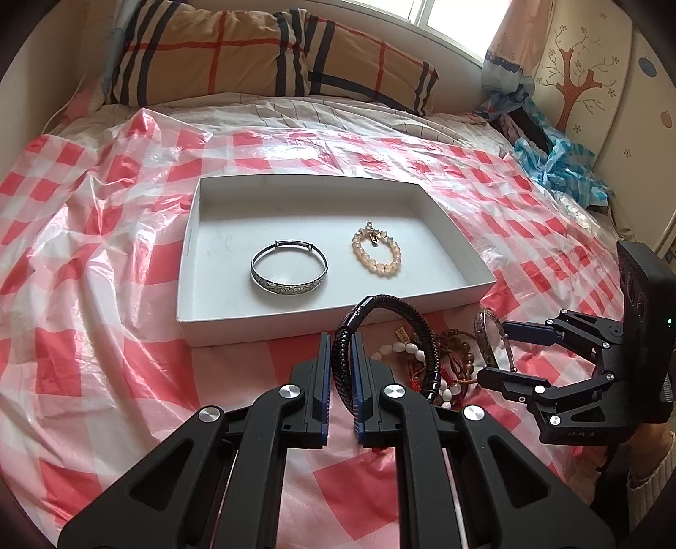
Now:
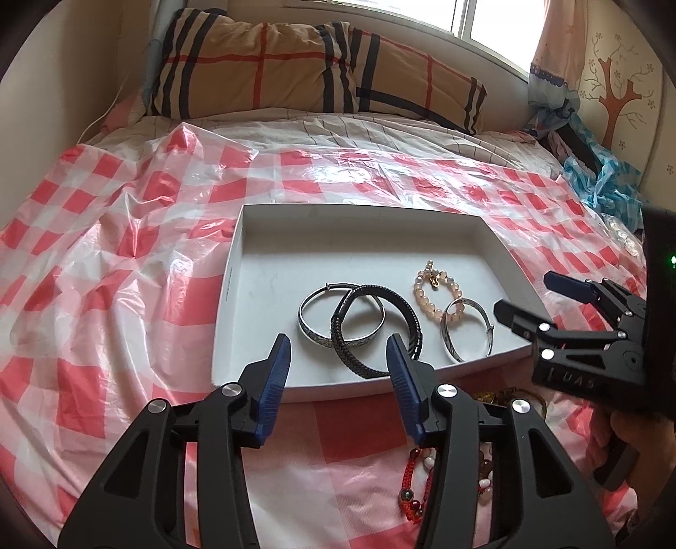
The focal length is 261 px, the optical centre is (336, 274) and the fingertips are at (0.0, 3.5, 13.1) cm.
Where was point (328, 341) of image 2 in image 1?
[277, 286]
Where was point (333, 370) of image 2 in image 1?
[281, 311]
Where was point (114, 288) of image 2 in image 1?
[85, 258]
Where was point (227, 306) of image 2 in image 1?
[188, 262]
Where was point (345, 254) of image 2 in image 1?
[292, 218]
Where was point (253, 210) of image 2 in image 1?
[209, 182]
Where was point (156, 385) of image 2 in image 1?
[128, 338]
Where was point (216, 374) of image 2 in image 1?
[181, 322]
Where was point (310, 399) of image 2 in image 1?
[262, 338]
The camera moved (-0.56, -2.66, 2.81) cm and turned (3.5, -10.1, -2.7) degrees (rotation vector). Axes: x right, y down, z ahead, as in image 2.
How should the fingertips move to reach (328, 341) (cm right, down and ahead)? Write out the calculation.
In image 1: (277, 286)
Lens distortion: small
Corrected for the turn = (277, 286) rotated by (-3.5, 10.1, 2.7) degrees = (323, 300)
Shift in y = 300 - 341 = -41 px
Pixels from centre = 300 - 274 = 26 px
Depth = (focal length * move down - pixels from centre * move ahead) / shift = (261 * (-2.66) - 26 * 2.81) / (-41) = (-694.26 - 73.06) / (-41) = -767.32 / (-41) = 18.7 cm
Right of the camera = (x - centre x) * depth / focal length = (328 - 336) * 18.7 / 261 = -0.6 cm
Down from the camera = (y - centre y) * depth / focal length = (341 - 274) * 18.7 / 261 = 4.8 cm
Offset = (right, down, depth) - fingertips = (-0.6, 4.8, 18.7) - (0.0, 3.5, 13.1) = (-0.6, 1.3, 5.6) cm
Between the fingers? no
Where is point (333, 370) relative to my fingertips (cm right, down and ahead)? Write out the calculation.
In image 1: (281, 311)
Lens distortion: too large to triangulate
Estimated depth ~ 17.6 cm
Right of the camera ~ -0.2 cm
Down from the camera ~ 6.8 cm
Offset = (right, down, depth) - fingertips = (-0.2, 6.8, 17.6) - (0.0, 3.5, 13.1) = (-0.2, 3.3, 4.5) cm
Between the fingers? no
